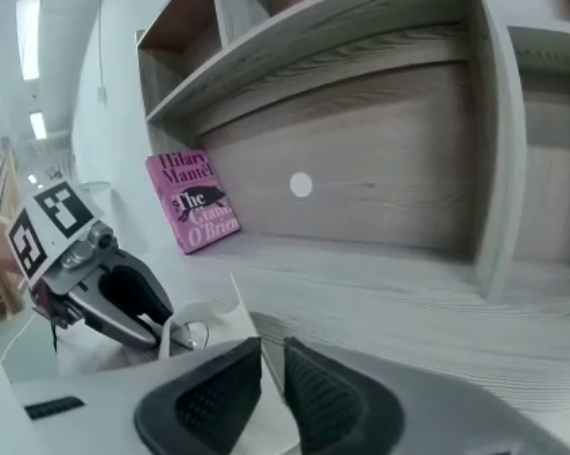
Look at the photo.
How far apart, point to point, are the spot at (223, 166) and the spot at (356, 220), in mm? Answer: It comes to 355 mm.
How far apart, point to point, are the spot at (355, 284) and the spot at (372, 135), in mm? Answer: It comes to 230 mm.
How far apart, point to point, are the spot at (264, 189) and the spot at (407, 286), in mm? Answer: It comes to 343 mm.
What is the distance between the camera and the spot at (223, 166), in mm? Answer: Approximately 506 mm.
what depth is the spot at (356, 220) at
[mm] Answer: I'd say 362 mm.
Report the depth value at the spot at (112, 319). [mm] Answer: The spot at (112, 319) sits about 143 mm away.
Is the spot at (372, 135) out past 600 mm from the camera? Answer: no
